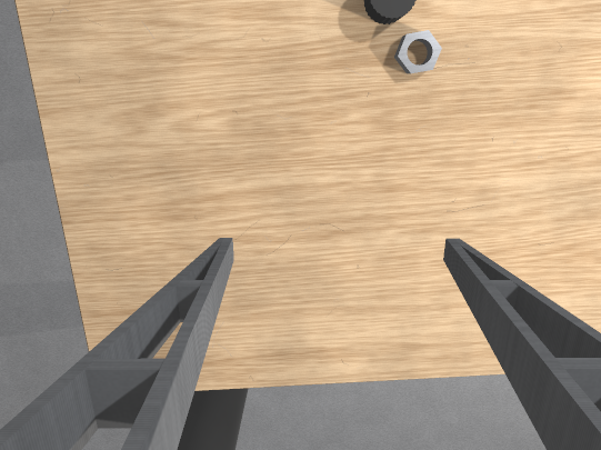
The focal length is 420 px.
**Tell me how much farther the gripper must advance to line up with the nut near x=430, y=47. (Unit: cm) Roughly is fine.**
That'd be 18 centimeters.

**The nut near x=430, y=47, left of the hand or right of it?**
Right, judging by the image.

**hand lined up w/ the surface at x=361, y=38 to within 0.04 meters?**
nope

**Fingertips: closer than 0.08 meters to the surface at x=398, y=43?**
nope

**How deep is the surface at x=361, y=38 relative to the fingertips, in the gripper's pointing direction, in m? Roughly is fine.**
0.19 meters from the fingertips.

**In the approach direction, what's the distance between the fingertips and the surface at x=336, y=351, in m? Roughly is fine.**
I'd say 0.16 meters.

